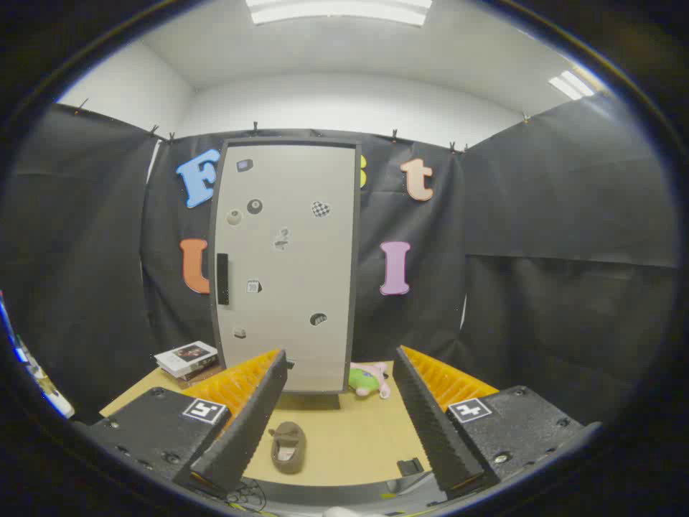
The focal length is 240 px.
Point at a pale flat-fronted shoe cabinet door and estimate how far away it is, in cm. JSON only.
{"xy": [284, 266], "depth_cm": 55.1}
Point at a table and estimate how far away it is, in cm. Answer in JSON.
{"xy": [356, 438], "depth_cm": 49.9}
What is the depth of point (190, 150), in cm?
98.5
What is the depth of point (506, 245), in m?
0.90
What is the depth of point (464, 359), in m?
1.11
